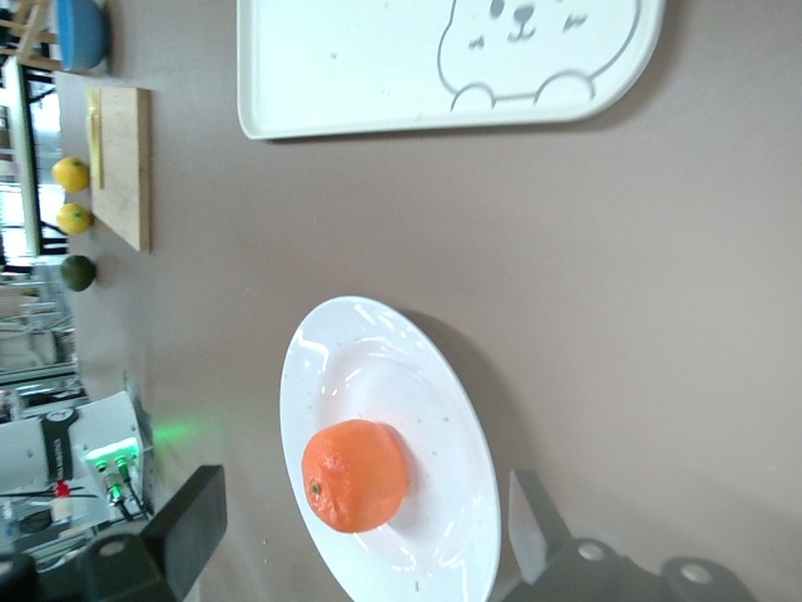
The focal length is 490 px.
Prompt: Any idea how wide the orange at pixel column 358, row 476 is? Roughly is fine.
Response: 7cm

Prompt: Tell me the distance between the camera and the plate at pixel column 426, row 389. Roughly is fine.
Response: 31cm

